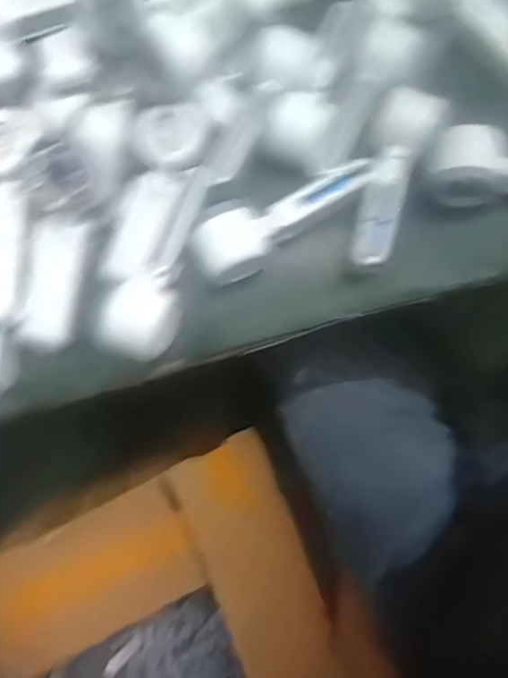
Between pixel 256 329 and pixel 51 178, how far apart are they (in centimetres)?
23.8

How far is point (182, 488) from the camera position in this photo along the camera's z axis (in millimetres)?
634

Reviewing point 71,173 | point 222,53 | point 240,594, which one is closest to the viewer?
point 71,173

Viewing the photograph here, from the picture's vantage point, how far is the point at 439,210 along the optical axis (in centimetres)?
46.6

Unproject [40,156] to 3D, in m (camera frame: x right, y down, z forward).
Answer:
(-0.160, -0.137, 0.370)

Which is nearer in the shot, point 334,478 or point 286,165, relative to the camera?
point 286,165

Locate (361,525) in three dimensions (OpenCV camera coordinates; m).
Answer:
(0.125, 0.216, 0.630)

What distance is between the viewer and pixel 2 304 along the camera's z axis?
1.276ft

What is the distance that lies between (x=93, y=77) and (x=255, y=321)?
0.885 feet

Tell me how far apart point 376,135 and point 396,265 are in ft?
0.381

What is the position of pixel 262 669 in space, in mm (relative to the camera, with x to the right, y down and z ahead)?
(8, 372, 621)

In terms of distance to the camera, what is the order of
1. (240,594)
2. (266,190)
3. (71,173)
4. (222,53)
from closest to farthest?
(71,173) → (222,53) → (266,190) → (240,594)

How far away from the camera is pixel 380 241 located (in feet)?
1.403

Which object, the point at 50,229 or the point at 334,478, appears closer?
the point at 50,229

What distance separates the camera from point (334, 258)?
0.481m

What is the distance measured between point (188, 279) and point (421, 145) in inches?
9.13

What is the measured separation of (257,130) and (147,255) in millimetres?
154

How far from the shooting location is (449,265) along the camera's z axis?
0.467 metres

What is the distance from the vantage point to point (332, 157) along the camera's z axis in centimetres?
45.1

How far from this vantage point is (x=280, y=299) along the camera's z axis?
1.668 feet

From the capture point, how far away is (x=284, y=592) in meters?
0.645

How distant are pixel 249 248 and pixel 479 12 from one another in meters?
0.317
